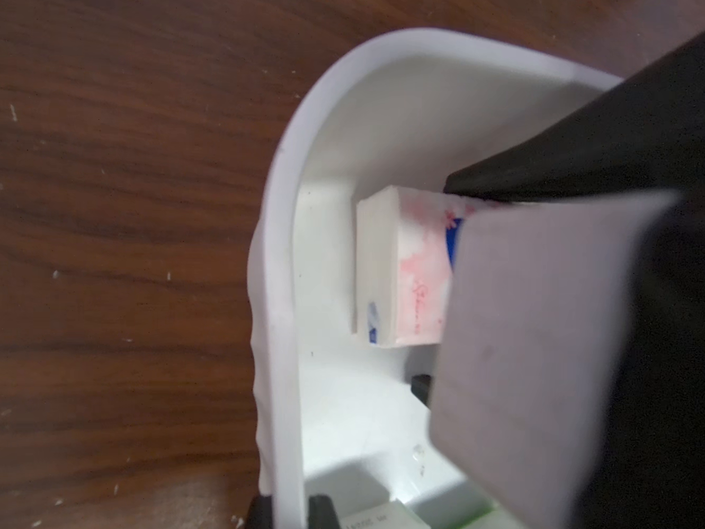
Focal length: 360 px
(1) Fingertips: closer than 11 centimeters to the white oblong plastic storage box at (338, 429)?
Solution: yes
